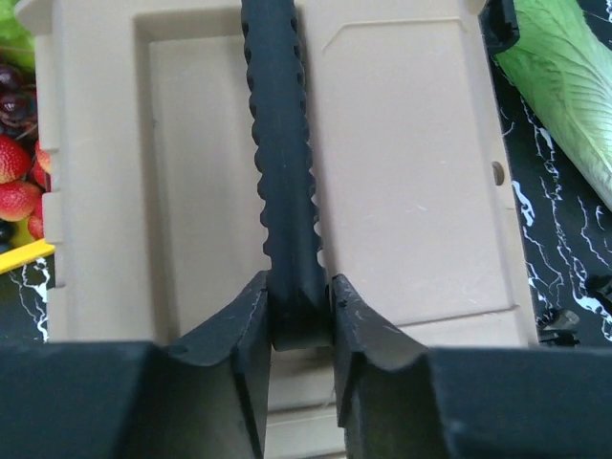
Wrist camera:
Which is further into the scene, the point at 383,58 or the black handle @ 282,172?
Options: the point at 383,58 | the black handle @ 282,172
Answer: the point at 383,58
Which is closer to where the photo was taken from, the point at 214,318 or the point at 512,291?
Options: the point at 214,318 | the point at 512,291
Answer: the point at 214,318
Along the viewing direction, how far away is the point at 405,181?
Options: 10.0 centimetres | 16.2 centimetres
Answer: 16.2 centimetres
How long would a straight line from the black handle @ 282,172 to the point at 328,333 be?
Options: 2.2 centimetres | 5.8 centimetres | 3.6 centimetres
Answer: 5.8 centimetres
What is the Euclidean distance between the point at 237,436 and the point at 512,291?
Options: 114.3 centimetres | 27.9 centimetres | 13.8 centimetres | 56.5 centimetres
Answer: 13.8 centimetres
